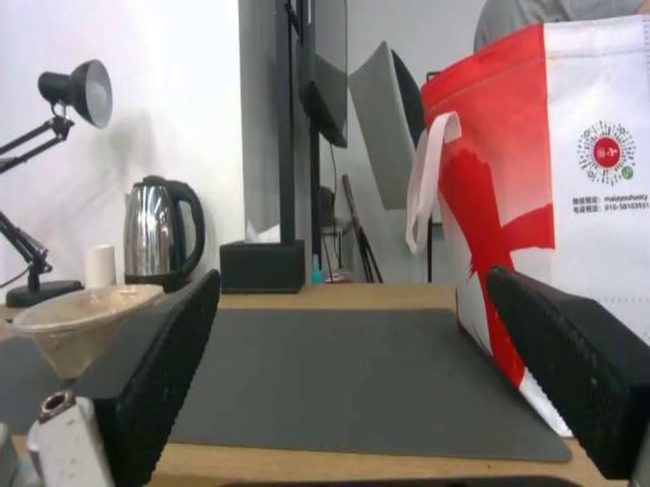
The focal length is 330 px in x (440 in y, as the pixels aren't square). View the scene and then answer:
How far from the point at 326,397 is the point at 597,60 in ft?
1.189

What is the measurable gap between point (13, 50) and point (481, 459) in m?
1.452

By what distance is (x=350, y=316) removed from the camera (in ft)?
2.152

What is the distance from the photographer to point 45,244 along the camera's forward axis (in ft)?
3.446

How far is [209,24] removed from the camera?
3.015 feet

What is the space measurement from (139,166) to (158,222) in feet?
0.748

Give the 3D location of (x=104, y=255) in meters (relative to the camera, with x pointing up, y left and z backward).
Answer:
(-0.014, 0.557, -0.815)

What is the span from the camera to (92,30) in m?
0.970

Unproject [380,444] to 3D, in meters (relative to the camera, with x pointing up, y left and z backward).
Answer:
(-0.133, -0.047, -0.296)

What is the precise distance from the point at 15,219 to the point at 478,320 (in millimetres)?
1369

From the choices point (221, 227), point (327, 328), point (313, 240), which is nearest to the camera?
point (327, 328)

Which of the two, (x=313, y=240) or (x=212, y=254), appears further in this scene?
(x=313, y=240)

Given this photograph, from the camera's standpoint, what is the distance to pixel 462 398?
0.359 meters

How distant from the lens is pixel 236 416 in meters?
0.343

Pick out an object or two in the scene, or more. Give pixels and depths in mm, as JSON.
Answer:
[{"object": "shallow tan bowl", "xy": [74, 327], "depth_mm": 364}, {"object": "takeout bag", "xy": [556, 203], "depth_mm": 296}]

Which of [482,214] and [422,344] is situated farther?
[422,344]

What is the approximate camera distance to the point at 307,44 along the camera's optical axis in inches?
33.02

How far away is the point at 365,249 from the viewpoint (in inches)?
119.40
